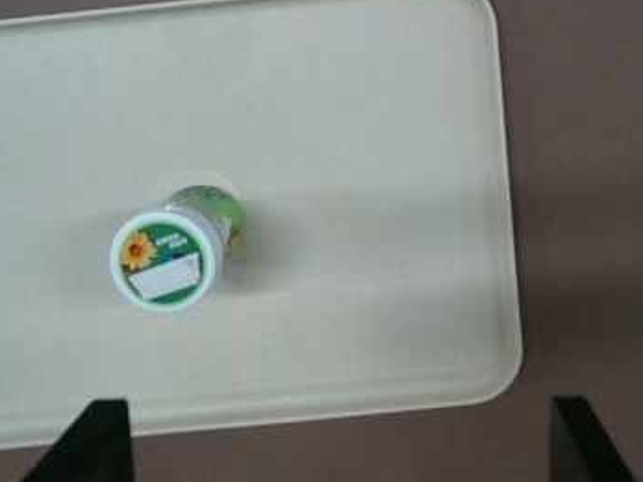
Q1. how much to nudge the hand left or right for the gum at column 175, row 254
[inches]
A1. That's 3.7 in to the left.

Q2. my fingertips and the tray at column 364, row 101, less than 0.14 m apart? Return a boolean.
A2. False

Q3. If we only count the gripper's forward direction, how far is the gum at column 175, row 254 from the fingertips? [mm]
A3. It's 188 mm.

